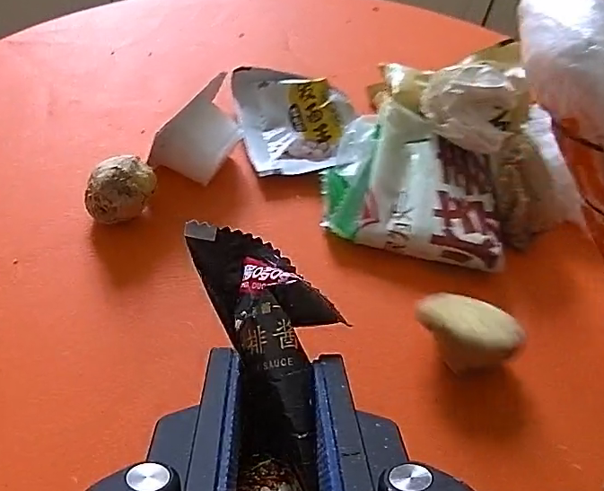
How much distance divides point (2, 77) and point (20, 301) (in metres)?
0.16

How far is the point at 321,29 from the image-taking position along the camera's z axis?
1.312ft

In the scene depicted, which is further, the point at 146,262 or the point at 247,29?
the point at 247,29

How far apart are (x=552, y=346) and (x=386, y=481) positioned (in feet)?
0.70

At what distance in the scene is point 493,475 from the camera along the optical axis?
0.22 metres

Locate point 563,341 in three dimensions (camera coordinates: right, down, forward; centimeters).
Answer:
(13.2, 5.0, 26.5)

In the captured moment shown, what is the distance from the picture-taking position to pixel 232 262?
0.451ft

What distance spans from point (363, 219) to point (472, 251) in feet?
0.18

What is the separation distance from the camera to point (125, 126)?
302mm

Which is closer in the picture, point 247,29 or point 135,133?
point 135,133

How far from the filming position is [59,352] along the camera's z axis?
21.9 centimetres

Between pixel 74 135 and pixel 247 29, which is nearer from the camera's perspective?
pixel 74 135

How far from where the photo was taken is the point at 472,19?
113.7 centimetres

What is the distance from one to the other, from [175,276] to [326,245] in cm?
7.3

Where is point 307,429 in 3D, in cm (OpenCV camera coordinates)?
(0.1, 3.5, 10.6)

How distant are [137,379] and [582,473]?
0.20m

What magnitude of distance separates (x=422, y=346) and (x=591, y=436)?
0.10 meters

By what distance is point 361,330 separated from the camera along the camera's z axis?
0.814 feet

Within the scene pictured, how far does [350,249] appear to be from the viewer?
0.28m

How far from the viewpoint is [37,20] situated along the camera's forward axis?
2.321 ft

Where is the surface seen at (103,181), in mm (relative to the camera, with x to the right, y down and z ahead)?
(-86, -27, 236)
